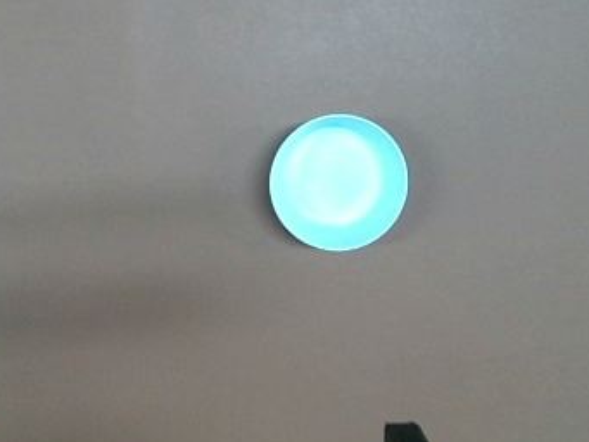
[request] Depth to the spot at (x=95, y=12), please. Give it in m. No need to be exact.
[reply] 0.58 m
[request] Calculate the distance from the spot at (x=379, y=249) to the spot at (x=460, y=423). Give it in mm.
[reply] 194 mm
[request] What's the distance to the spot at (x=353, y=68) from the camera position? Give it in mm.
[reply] 605 mm
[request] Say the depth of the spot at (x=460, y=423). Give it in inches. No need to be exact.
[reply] 27 in
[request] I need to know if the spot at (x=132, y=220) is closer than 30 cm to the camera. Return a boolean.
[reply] False
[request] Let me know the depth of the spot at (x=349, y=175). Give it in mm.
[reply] 624 mm
